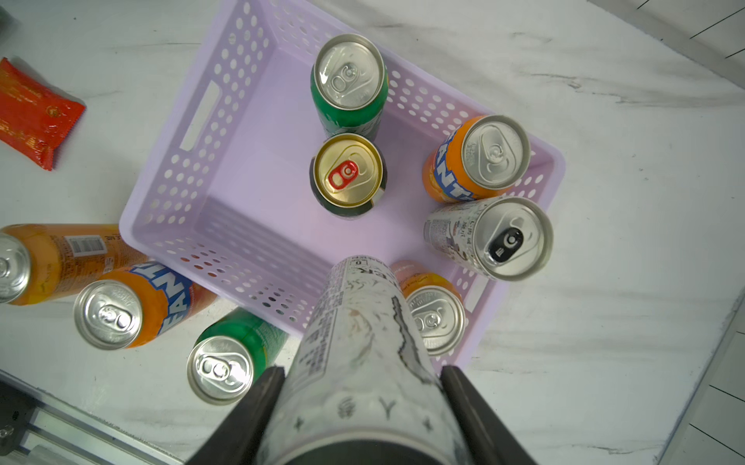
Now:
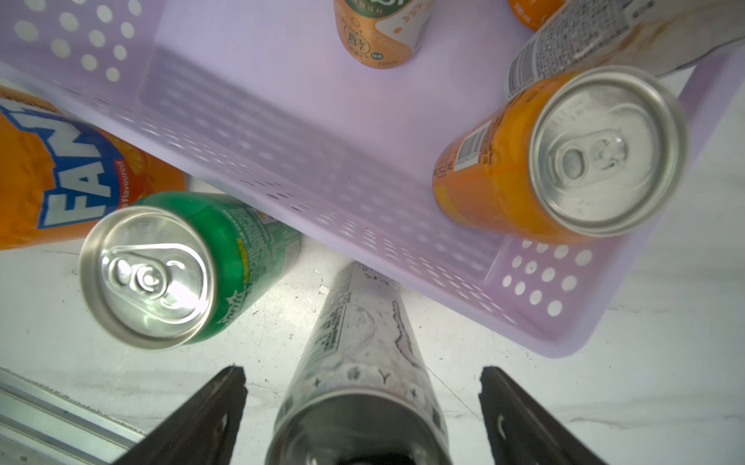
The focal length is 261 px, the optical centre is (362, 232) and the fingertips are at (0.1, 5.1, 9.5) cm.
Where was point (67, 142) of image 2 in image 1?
[172, 286]
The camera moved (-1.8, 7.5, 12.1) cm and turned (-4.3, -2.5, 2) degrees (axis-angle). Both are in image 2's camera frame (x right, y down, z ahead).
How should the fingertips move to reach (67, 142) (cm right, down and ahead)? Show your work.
In image 1: (172, 286)
Lens distortion: small, but non-square pixels can throw off triangulation
Depth ~ 12.6 cm
Right of the camera ~ -14.3 cm
Down from the camera ~ -4.1 cm
From the fingertips = (right, down, depth) - fingertips = (-14.3, -4.1, 12.6) - (0.1, 5.1, 9.5) = (-14.4, -9.2, 3.1) cm
Would the fingertips close on that exact spot? no
